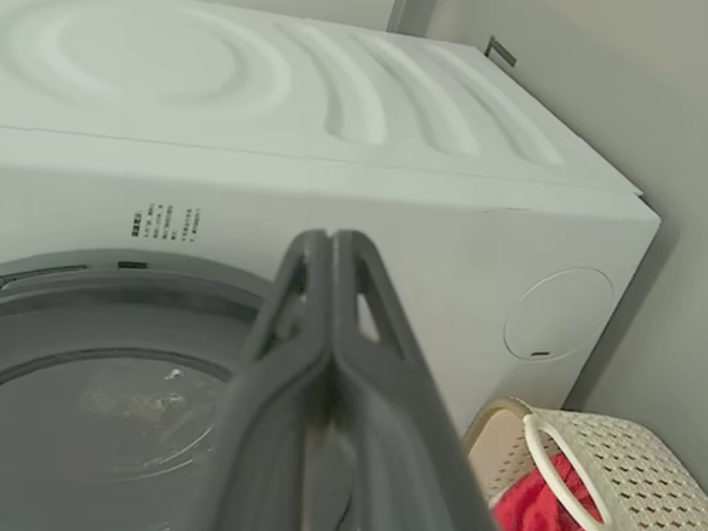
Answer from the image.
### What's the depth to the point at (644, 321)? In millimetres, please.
632 mm.

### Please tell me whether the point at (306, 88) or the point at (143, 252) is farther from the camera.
The point at (306, 88).

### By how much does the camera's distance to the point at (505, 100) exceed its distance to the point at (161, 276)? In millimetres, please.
267 mm.

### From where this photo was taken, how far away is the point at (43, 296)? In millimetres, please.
447 mm.

